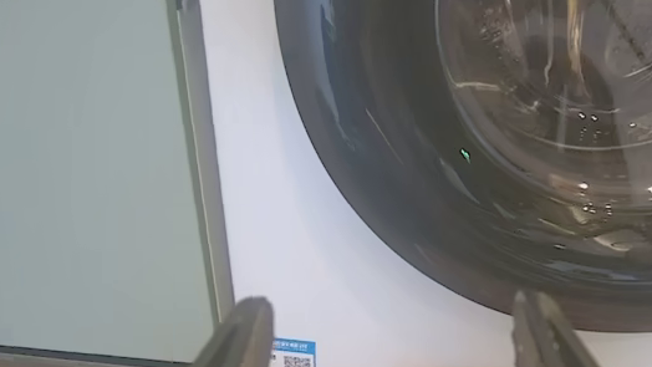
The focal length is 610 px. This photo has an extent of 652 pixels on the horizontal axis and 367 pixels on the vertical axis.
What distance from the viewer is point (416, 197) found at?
44.5 cm

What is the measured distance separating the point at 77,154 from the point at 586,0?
39.7cm

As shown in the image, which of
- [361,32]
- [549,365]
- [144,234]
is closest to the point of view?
[549,365]

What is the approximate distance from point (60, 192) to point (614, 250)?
451 mm

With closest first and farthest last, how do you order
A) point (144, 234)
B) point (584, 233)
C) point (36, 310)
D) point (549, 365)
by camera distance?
point (549, 365)
point (584, 233)
point (144, 234)
point (36, 310)

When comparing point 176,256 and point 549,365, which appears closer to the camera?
point 549,365

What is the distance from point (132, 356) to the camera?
0.650 metres

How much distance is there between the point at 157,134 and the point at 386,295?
0.228m

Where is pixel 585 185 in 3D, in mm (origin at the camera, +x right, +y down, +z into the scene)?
(199, 1, 446)

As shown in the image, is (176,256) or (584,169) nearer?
(584,169)

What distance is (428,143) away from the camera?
1.431 ft

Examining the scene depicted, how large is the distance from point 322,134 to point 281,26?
0.075m

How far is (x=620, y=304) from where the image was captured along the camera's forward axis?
0.449 metres

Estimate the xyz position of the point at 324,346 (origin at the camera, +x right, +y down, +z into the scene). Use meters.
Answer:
(-0.002, 0.158, 0.580)

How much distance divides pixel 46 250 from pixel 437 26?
40.0cm

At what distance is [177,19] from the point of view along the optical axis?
1.416 feet

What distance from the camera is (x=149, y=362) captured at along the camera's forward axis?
669 millimetres

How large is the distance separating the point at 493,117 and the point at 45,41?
32.0cm

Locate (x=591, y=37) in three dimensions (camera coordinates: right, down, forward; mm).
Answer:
(184, -102, 410)

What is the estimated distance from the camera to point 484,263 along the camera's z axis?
1.495 feet

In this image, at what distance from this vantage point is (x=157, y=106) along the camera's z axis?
0.472 metres

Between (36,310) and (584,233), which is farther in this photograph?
(36,310)

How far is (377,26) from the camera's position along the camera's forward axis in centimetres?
39.6
